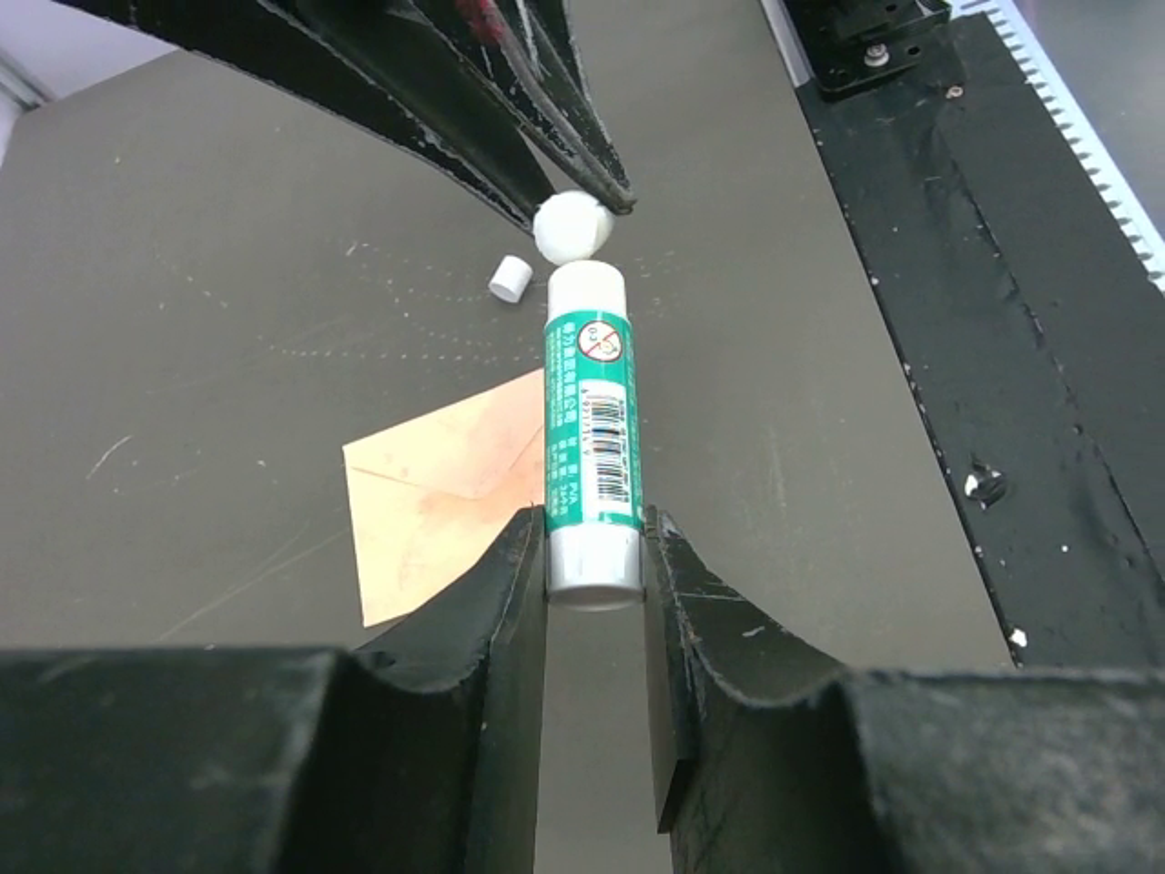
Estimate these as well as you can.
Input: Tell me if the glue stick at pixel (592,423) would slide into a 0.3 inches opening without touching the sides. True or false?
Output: False
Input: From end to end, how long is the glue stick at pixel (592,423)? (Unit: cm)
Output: About 7.5 centimeters, I think.
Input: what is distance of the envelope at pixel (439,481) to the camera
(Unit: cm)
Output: 39.8 centimeters.
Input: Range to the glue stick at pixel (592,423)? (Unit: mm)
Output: 138 millimeters or so.
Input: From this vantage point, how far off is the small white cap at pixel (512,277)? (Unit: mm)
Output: It's about 428 millimeters away.
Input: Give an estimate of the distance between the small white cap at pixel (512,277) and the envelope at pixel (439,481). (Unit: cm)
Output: It's about 13.0 centimeters.
